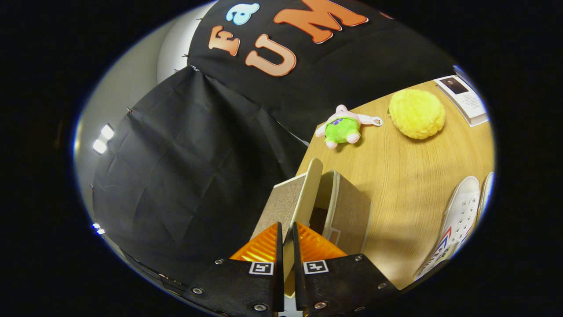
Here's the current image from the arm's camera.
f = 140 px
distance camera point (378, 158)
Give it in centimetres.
35.7
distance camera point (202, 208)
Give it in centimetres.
75.6
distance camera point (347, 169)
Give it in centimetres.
44.7
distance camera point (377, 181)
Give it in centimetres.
32.4
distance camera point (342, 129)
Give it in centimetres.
44.5
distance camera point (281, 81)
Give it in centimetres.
75.3
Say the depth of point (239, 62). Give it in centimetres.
69.0
